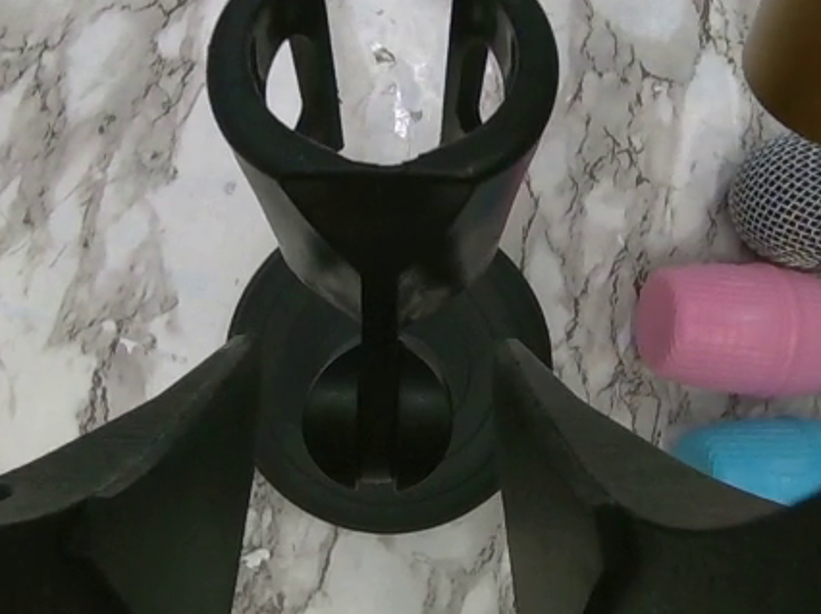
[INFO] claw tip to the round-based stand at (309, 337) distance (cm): 11.1
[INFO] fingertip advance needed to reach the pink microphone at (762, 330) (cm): 5.4
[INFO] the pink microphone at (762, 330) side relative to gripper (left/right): right
